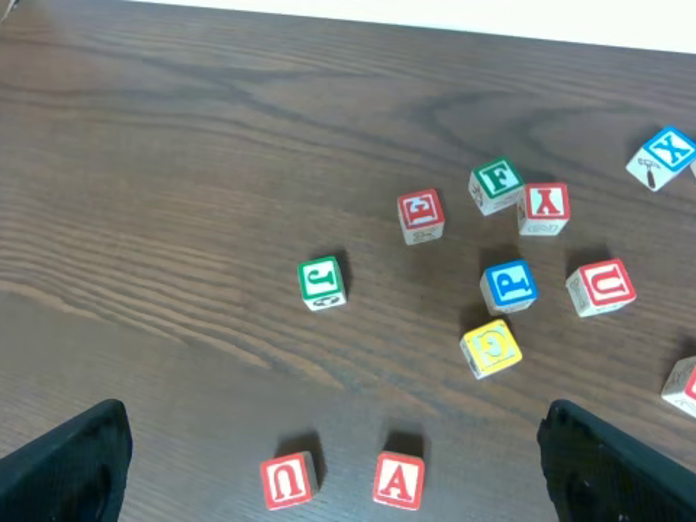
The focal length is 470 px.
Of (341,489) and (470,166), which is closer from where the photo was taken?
(341,489)

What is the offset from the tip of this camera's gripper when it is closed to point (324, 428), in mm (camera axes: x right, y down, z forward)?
(-14, 90, 253)

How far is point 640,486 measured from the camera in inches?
2.57

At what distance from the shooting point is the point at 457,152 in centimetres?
41.3

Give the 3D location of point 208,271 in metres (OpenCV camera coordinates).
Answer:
(-0.121, 0.009, 0.403)

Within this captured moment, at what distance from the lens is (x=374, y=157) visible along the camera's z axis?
42.2 centimetres

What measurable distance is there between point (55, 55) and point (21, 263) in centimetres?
25.3

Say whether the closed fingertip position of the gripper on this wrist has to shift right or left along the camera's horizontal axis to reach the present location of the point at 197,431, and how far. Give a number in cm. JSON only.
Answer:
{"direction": "left", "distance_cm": 11.2}

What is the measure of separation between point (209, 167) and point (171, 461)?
257mm

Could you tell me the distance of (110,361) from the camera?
1.265 ft

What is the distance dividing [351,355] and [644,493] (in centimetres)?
30.5

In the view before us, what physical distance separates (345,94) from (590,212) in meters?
0.240

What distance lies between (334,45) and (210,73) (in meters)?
0.130

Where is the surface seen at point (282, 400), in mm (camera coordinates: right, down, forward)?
(-51, 107, 359)

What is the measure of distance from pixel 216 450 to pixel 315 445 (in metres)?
0.076

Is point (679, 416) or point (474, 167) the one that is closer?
point (679, 416)

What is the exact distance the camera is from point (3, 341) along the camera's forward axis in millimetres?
404

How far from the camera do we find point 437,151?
0.416m

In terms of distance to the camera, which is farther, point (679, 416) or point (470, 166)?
point (470, 166)

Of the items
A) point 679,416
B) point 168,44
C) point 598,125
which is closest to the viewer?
point 679,416

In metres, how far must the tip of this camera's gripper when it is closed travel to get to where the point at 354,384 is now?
0.268

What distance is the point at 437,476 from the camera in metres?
0.329

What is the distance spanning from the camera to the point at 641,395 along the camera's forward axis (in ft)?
1.088

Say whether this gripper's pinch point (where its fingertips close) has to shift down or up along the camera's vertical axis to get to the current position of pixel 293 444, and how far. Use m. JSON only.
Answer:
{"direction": "down", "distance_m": 0.102}

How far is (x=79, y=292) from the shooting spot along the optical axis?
0.412 m

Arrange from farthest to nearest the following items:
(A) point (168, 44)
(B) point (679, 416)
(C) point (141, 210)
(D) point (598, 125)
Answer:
(A) point (168, 44)
(C) point (141, 210)
(D) point (598, 125)
(B) point (679, 416)

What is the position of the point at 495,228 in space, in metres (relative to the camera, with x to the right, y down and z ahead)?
(0.119, -0.026, 0.386)
